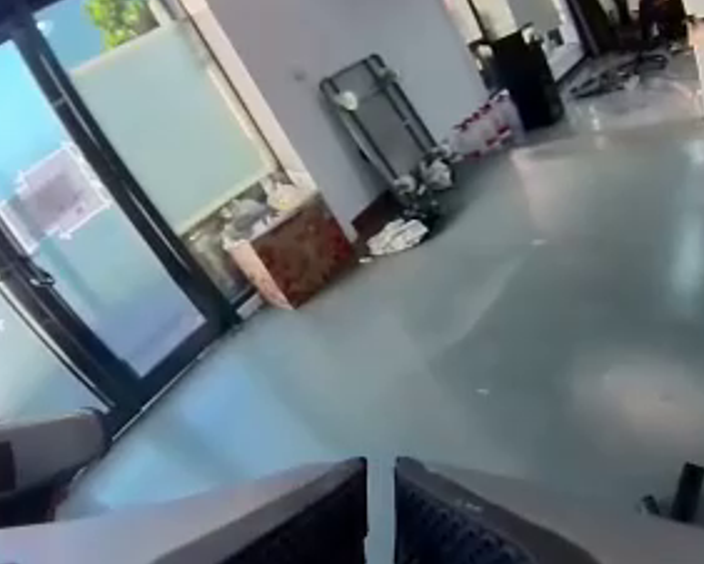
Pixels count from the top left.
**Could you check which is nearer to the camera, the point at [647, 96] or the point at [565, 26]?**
point at [647, 96]

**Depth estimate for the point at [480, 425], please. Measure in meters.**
0.97

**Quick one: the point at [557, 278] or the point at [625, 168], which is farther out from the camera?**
point at [625, 168]

